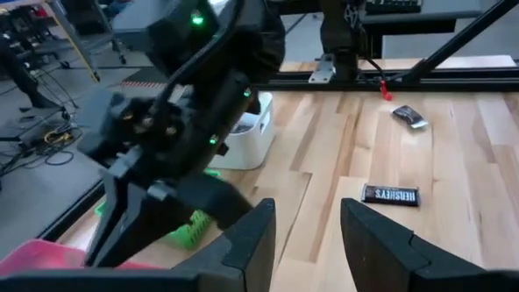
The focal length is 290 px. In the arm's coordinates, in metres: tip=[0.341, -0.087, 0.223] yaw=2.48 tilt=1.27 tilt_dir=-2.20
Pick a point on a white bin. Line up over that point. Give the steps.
White bin: at (248, 143)
Spot straight below the gripper: below the picture
Offset right in the picture ≈ -0.086 m
Offset up in the picture ≈ 0.303 m
Picture right, in the arm's axes = (cos(yaw), sin(yaw)) = (cos(2.48), sin(2.48)) = (-0.789, 0.614)
Picture up, in the arm's axes = (-sin(yaw), cos(yaw)) = (-0.614, -0.789)
Move = offset right × picture right + offset up × picture up = -0.086 × (-0.789, 0.614) + 0.303 × (-0.614, -0.789) = (-0.118, -0.292) m
Goal = tip + move = (0.341, -0.087) + (-0.118, -0.292) = (0.223, -0.379) m
Distance to move = √((-0.118)² + (-0.292)²) = 0.315 m
Lined up before moving (within 0.02 m)? 0.315 ≥ 0.02, so no
